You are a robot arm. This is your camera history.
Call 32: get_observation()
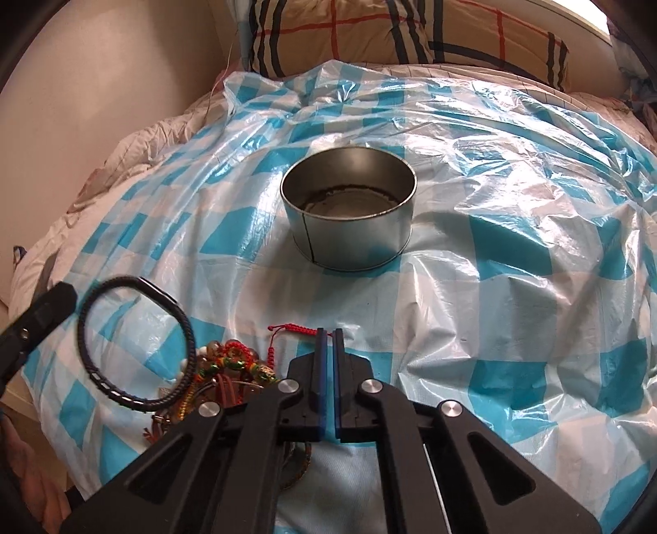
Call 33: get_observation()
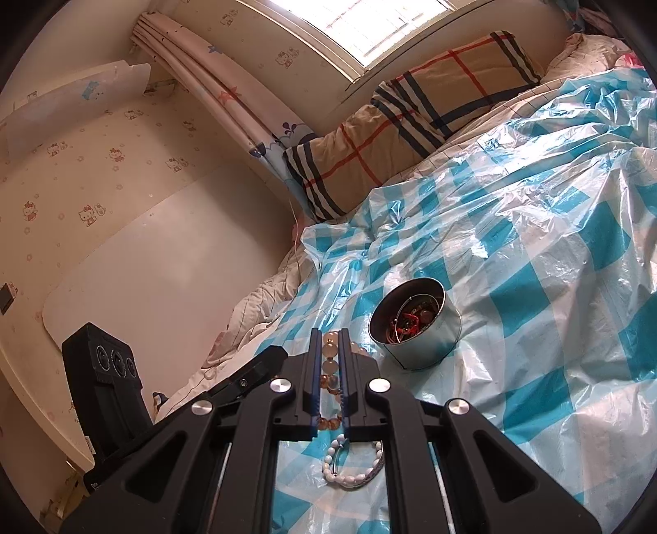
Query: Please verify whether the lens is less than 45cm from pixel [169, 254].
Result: Nope
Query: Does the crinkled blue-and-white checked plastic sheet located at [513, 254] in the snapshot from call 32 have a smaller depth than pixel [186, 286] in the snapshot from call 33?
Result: Yep
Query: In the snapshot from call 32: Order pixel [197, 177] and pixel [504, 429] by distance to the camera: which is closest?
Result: Pixel [504, 429]
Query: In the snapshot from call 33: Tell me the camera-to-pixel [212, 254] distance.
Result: 102.0cm
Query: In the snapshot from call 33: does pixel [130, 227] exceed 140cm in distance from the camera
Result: Nope
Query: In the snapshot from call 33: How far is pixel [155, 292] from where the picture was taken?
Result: 78.4cm
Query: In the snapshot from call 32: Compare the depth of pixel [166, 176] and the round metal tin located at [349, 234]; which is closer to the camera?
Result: The round metal tin located at [349, 234]
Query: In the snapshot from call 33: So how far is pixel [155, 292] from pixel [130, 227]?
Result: 30.4cm
